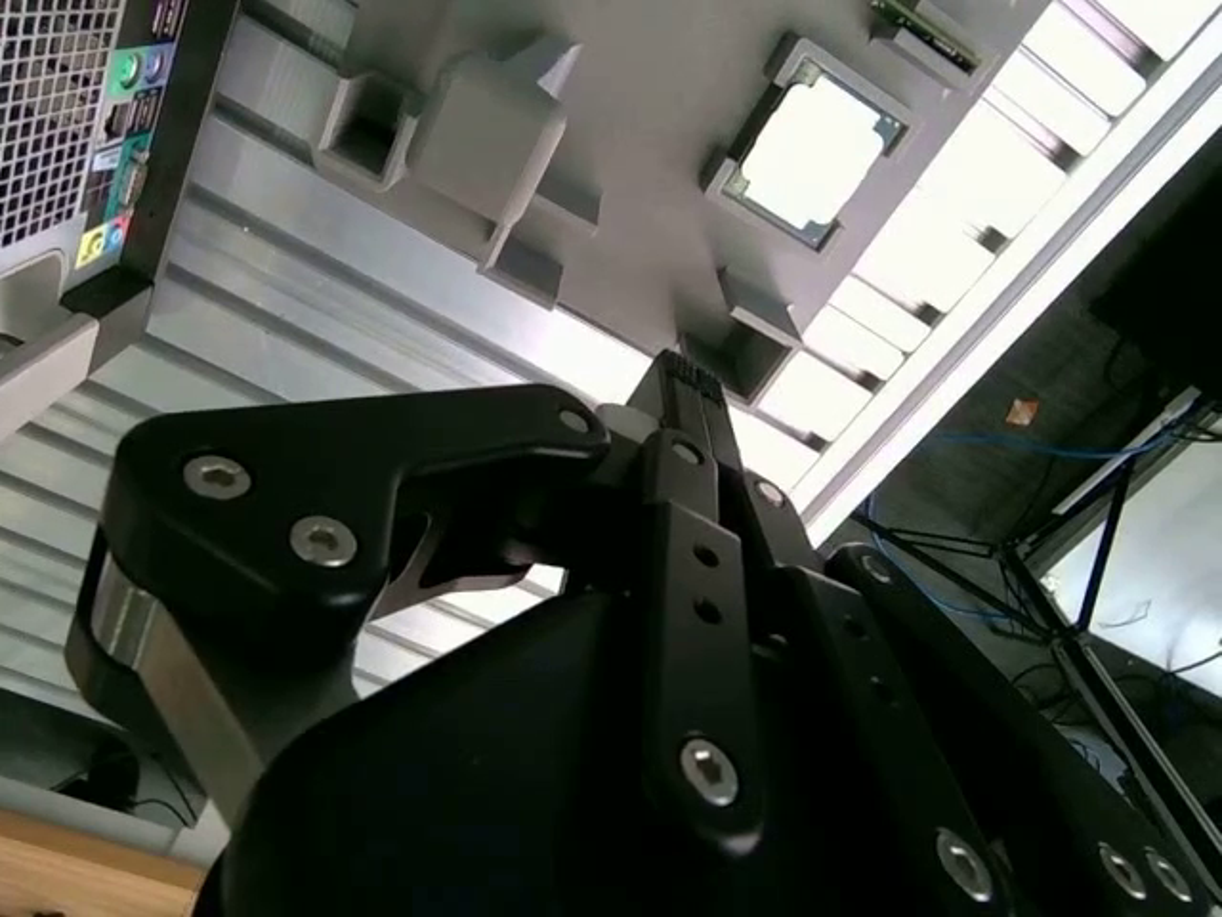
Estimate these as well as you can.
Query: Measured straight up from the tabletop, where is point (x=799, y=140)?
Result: approximately 2 cm
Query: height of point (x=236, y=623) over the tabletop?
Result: approximately 27 cm
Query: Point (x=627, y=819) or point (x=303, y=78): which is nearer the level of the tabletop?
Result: point (x=303, y=78)
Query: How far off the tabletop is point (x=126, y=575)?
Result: approximately 27 cm
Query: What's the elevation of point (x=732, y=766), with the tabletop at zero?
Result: approximately 28 cm
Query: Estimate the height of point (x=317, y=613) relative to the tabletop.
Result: approximately 27 cm
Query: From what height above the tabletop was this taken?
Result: approximately 32 cm
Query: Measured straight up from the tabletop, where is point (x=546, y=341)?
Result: approximately 0 cm
